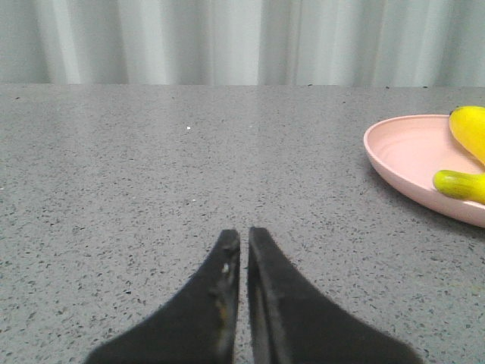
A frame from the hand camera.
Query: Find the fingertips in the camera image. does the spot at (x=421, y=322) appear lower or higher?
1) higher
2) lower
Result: 2
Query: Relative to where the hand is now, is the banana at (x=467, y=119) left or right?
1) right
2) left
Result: 1
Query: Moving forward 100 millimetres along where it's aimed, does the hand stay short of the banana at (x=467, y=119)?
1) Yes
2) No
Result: 1
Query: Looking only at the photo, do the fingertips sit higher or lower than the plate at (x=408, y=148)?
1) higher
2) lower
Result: 2
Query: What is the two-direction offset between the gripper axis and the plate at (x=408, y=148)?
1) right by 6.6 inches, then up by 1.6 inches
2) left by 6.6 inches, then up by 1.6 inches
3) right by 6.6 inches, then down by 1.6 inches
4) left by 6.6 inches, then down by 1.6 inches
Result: 3
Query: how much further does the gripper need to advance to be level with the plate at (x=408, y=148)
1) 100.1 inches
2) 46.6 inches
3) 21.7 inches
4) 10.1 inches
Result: 4
